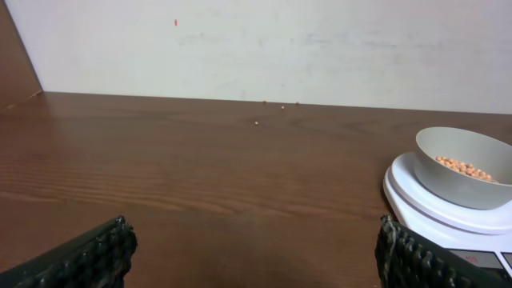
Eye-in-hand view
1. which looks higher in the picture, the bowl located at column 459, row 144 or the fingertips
The bowl located at column 459, row 144.
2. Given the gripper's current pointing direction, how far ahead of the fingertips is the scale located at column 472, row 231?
0.133m.
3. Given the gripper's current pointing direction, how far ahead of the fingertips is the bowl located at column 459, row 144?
0.236m.
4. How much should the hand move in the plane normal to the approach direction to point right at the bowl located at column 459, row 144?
Right 0.267m / down 0.077m.
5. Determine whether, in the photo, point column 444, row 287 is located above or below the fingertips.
Below.
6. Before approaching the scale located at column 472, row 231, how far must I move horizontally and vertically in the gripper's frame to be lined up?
Right 0.227m / down 0.129m.
